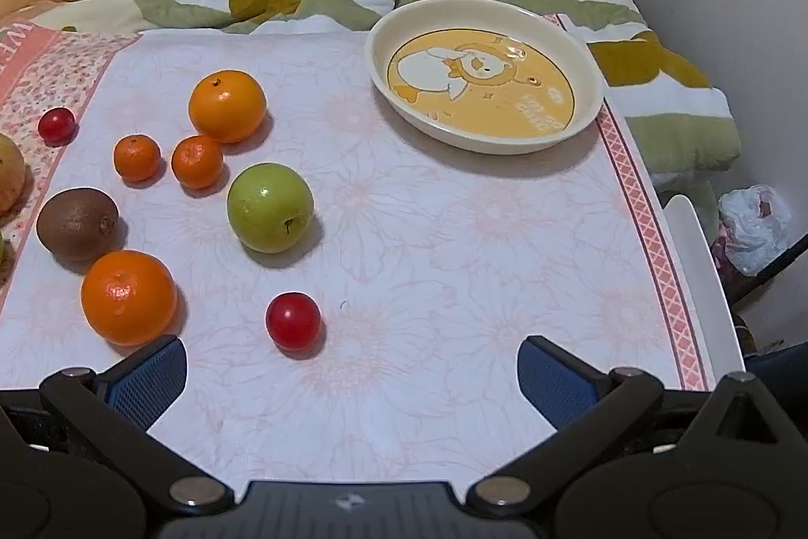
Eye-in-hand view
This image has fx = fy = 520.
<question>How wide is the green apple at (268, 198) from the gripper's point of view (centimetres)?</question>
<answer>5.2 cm.</answer>
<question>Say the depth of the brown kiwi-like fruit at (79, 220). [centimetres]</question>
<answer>30.8 cm.</answer>
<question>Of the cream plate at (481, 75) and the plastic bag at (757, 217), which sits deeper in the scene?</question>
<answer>The plastic bag.</answer>
